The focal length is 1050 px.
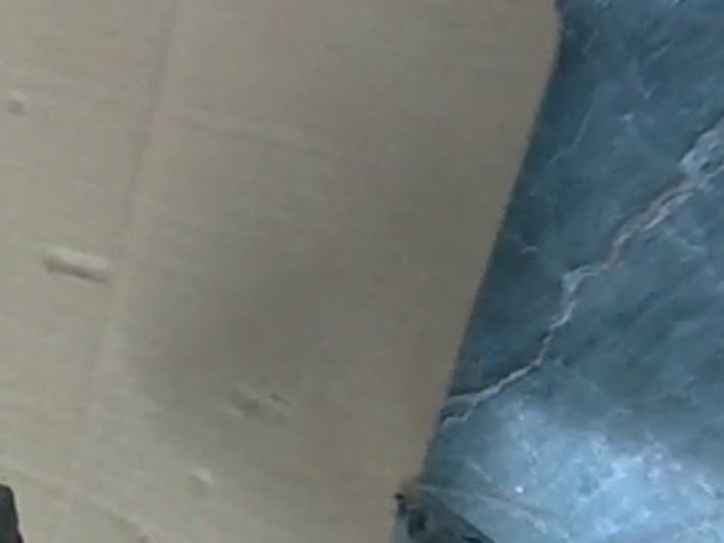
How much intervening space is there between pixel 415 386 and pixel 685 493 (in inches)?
1.73

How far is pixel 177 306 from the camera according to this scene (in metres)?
0.177

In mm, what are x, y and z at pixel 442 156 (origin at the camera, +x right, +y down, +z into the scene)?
(11, -17, 163)

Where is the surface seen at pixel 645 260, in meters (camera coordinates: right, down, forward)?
(0.040, -0.001, 0.158)

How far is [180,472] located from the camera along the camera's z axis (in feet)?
0.588

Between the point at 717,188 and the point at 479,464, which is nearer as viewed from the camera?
the point at 717,188

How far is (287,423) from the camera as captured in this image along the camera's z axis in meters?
0.174

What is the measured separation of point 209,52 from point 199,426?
2.45 inches

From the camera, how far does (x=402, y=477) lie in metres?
0.172

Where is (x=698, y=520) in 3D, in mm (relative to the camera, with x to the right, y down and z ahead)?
(51, 38, 164)

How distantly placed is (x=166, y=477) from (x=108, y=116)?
0.207 feet

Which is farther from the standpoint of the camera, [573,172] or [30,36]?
[30,36]

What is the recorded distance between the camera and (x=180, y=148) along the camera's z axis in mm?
174

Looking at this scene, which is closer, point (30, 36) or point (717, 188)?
point (717, 188)

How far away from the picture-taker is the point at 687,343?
0.521 ft

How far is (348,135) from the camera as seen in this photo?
16.6 cm

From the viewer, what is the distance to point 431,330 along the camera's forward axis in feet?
0.552

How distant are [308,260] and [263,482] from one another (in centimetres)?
3.9

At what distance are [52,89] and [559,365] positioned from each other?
0.097 meters

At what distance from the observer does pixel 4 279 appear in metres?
0.186
